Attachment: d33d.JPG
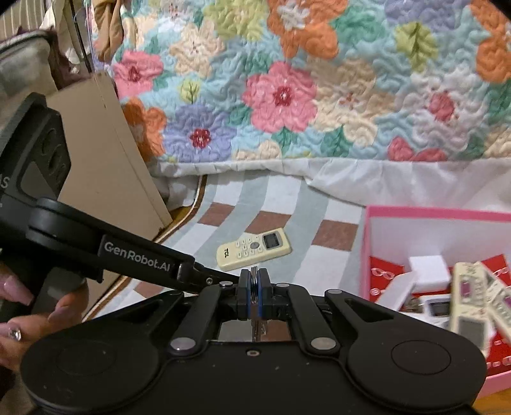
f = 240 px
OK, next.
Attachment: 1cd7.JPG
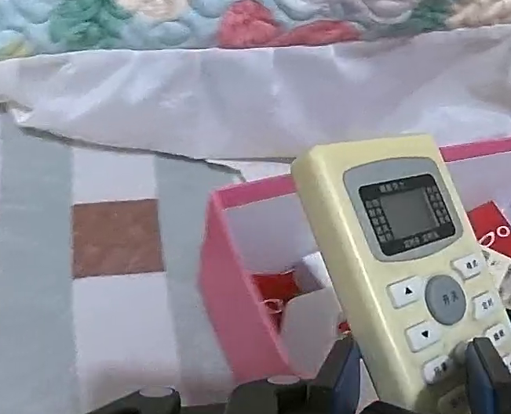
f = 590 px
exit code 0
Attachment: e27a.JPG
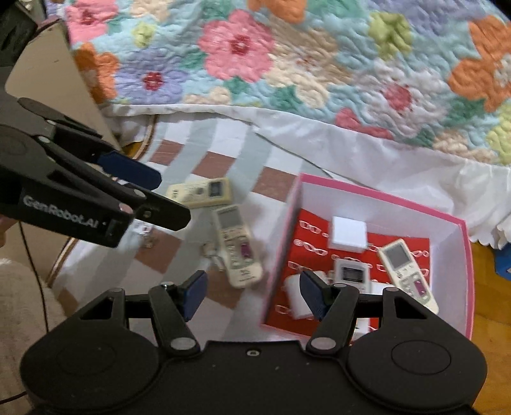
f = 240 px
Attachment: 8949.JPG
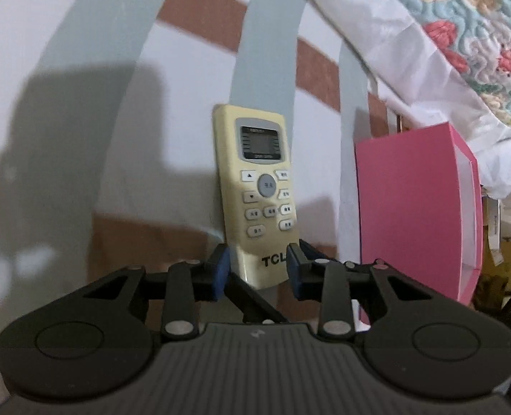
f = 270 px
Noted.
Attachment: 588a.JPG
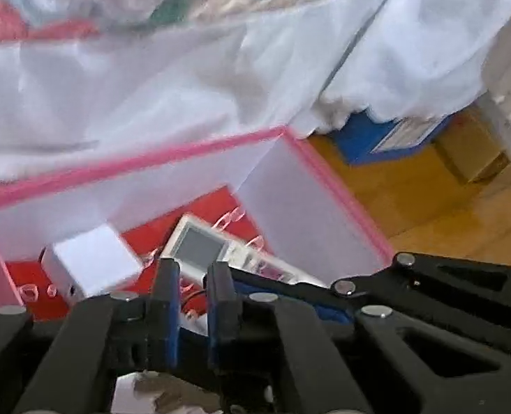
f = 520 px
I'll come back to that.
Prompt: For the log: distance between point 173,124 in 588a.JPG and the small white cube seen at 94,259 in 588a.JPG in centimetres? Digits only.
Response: 17.9

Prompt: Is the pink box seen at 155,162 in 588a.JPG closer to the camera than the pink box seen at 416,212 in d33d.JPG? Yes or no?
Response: No

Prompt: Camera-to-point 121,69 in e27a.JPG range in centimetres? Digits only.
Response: 37.4

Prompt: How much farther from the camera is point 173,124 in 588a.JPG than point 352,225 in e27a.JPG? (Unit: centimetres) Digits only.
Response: 16.2

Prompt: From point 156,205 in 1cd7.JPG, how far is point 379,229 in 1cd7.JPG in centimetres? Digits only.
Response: 32.9

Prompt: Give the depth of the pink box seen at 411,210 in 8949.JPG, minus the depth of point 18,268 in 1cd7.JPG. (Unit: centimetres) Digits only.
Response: -18.2

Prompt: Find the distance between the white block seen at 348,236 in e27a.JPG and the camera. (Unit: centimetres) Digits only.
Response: 31.7

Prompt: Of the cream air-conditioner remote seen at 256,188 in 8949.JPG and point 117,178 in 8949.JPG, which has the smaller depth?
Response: point 117,178 in 8949.JPG

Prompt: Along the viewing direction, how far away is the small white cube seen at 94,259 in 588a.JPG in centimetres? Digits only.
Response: 35.8

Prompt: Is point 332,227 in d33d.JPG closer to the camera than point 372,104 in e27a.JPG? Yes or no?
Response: No

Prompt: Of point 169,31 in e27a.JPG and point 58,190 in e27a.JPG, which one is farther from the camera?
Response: point 169,31 in e27a.JPG

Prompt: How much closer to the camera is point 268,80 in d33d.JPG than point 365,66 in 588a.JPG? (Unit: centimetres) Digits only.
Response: 17.2

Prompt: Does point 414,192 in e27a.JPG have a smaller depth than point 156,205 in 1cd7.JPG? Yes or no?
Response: Yes

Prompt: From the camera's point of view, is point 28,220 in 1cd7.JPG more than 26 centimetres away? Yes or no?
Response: Yes

